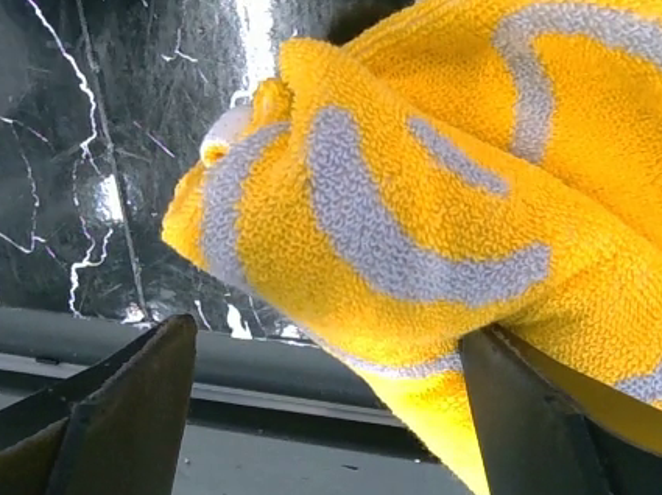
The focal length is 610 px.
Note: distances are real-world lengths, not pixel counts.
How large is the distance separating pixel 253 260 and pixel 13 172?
0.117 m

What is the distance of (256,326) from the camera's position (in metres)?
0.197

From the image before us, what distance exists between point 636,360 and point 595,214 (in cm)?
3.1

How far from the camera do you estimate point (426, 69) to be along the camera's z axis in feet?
0.439

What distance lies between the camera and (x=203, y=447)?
0.232m

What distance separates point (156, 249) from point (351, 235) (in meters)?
0.098

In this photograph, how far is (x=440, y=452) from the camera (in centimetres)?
15.6

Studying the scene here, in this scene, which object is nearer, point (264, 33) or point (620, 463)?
point (620, 463)

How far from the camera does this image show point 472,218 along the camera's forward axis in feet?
0.384

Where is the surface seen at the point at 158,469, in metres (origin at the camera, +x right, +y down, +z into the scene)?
(-0.034, 0.044, 0.119)

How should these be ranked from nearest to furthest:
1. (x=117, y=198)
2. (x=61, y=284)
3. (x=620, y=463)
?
(x=620, y=463) < (x=117, y=198) < (x=61, y=284)

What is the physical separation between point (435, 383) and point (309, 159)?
0.205ft

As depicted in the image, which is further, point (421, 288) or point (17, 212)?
point (17, 212)

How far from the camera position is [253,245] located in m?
0.112

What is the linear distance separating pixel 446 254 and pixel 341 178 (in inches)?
0.98

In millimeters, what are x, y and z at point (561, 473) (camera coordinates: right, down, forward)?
(33, 33, 87)

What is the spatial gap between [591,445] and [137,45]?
141mm

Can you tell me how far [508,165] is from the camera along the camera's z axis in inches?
4.86

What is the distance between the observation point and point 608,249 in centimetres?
12.3

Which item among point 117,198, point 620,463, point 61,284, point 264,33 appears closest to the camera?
point 620,463

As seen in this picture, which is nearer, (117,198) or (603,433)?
(603,433)

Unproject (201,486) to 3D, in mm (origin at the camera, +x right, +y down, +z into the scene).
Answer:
(-52, 96, 242)

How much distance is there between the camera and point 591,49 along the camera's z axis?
118mm
